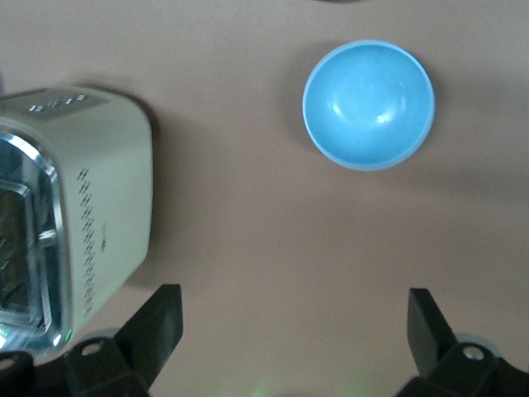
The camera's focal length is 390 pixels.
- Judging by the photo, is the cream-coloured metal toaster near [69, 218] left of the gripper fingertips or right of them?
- Left
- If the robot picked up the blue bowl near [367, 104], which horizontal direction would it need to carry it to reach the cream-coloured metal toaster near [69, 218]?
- Left
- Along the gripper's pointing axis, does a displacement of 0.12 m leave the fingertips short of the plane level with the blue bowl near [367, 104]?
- Yes
